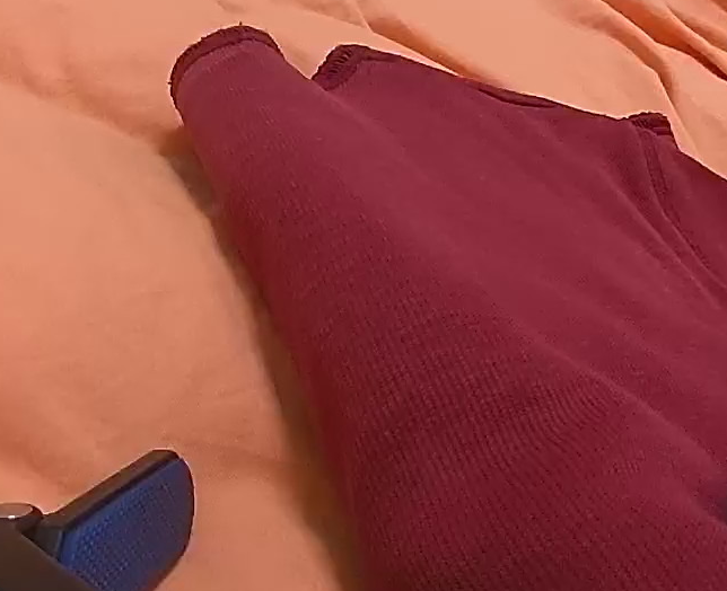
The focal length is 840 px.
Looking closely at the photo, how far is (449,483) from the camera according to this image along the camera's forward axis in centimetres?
12.6

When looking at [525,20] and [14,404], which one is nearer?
[14,404]

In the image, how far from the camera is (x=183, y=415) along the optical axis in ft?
0.525

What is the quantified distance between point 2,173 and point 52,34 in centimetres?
8.6

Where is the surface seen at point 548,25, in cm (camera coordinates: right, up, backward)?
(10.0, 14.9, -44.2)

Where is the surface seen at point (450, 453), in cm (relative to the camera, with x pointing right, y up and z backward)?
(1.3, -2.5, -12.9)

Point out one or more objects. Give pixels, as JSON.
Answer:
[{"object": "dark red knit garment", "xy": [546, 345]}]

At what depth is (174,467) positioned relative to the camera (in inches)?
5.30

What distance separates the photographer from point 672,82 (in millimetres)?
412

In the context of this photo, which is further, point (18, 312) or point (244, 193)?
point (244, 193)

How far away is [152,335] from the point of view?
170mm

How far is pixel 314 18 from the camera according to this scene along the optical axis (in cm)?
35.1

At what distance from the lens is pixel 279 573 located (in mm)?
142

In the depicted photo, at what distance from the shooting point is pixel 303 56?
314mm

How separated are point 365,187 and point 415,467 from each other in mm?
69

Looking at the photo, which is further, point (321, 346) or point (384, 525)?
point (321, 346)

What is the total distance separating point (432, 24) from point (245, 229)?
0.234 meters
